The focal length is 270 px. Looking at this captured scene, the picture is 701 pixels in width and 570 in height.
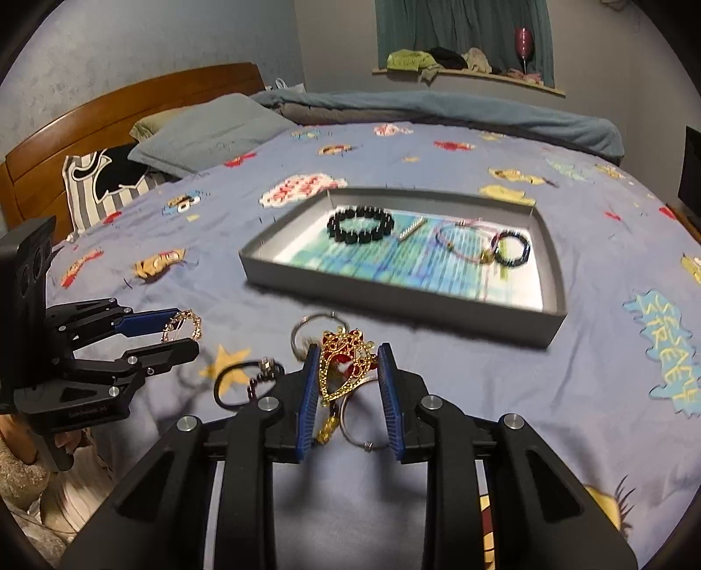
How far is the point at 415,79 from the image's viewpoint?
1.670 metres

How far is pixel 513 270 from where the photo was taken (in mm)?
228

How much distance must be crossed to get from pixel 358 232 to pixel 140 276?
1.041ft

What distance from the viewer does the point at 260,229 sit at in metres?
0.373

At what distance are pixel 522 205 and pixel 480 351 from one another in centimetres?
21.3

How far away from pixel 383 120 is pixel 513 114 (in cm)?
57.2

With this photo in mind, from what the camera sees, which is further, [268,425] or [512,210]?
[512,210]

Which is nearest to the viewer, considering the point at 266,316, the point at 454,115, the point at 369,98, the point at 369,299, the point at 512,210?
the point at 369,299

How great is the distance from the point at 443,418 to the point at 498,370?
0.114 meters

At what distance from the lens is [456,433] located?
6.2 centimetres

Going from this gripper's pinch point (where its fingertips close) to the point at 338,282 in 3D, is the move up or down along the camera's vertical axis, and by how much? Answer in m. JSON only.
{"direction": "up", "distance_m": 0.040}

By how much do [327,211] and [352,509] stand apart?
1.188 feet

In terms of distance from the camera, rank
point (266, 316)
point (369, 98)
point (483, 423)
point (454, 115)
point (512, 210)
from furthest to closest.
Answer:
point (369, 98), point (454, 115), point (512, 210), point (266, 316), point (483, 423)

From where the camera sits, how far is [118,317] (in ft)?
0.504

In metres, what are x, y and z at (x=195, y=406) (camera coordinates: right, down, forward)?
(-0.116, 0.091, 0.168)

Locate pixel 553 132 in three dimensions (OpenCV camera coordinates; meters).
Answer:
(0.828, -0.620, 0.703)

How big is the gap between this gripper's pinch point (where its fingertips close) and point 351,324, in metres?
0.082

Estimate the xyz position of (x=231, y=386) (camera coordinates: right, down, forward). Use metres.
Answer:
(-0.087, 0.075, 0.181)

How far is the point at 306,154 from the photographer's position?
2.302 ft

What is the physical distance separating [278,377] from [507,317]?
16.3 centimetres

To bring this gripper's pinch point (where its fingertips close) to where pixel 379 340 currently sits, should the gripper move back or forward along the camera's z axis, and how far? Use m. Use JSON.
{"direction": "forward", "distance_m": 0.064}

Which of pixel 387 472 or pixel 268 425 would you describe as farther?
pixel 387 472

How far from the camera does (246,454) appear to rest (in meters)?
0.054

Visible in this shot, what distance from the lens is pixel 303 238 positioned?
1.085ft

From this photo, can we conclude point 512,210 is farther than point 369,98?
No

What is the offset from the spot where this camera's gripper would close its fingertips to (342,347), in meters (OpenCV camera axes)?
(-0.003, -0.005, 0.007)

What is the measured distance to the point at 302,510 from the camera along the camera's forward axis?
4.29 inches
